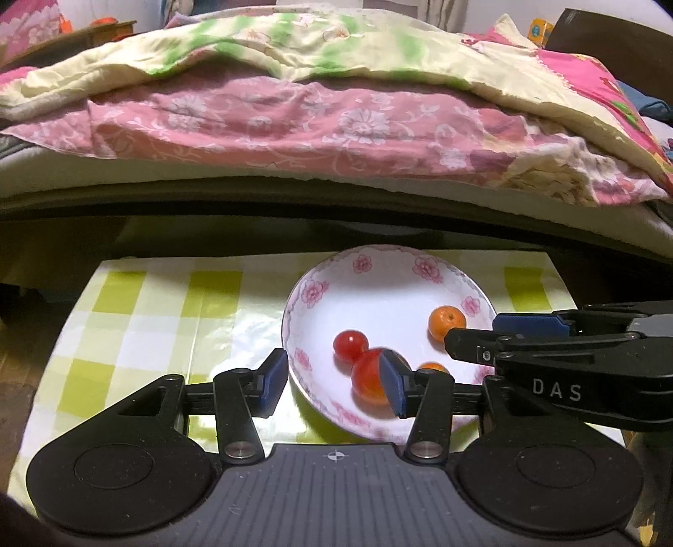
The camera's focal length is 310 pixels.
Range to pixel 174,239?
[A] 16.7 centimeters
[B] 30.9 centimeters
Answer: [B] 30.9 centimeters
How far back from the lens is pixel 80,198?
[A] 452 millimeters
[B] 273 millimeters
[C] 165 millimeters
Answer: [B] 273 millimeters
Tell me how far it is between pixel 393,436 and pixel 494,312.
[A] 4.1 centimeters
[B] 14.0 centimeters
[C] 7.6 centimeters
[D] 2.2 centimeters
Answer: [B] 14.0 centimeters
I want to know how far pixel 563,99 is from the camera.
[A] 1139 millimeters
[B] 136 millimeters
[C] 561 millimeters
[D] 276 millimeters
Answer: [D] 276 millimeters
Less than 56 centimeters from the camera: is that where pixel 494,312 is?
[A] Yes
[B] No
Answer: [A] Yes
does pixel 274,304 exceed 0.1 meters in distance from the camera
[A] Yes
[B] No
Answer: [A] Yes
